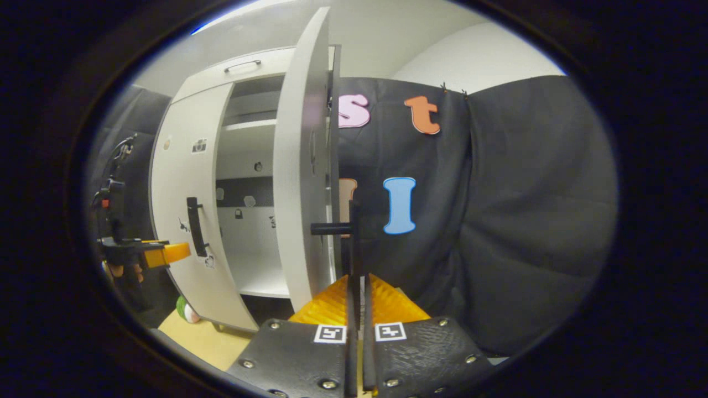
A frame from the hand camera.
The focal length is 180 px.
Pixel column 468, row 236 sits 724 millimetres from the camera.
From the viewpoint of this photo, pixel column 444, row 205 is 739 millimetres away.
From the viewpoint of this photo, pixel column 477, row 169 is 690 millimetres away.
